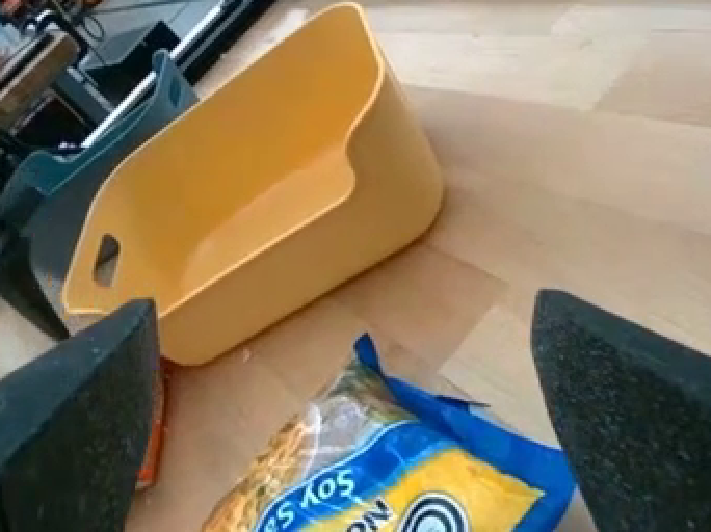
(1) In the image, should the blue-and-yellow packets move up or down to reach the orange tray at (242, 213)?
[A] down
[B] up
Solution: B
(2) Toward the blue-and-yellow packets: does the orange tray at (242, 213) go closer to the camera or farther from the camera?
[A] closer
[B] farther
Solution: A
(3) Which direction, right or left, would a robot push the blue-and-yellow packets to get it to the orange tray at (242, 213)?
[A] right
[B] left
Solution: B
